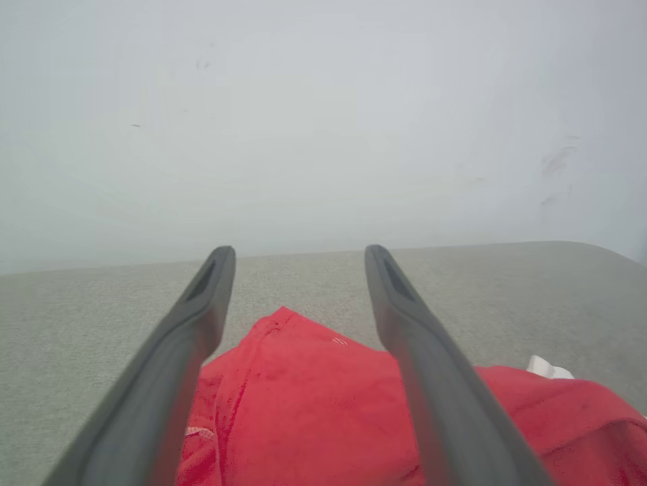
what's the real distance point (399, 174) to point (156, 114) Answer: About 43.9 cm
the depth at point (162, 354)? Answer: About 6.5 cm
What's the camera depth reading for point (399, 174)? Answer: About 64.1 cm
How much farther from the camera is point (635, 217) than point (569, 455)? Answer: About 68.7 cm
